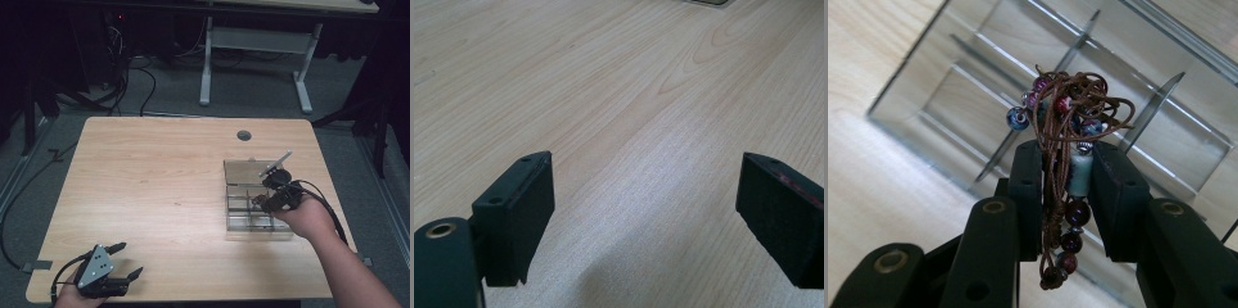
Depth reading at the spot at (879, 241)? 19.1 cm
What is the distance between the camera and the spot at (1154, 75)? 17.5 cm
Would the spot at (918, 75) be farther from the viewpoint than the spot at (1231, 208)? True or false? true
hey which is further back, the spot at (1129, 206) or the spot at (1029, 270) the spot at (1029, 270)
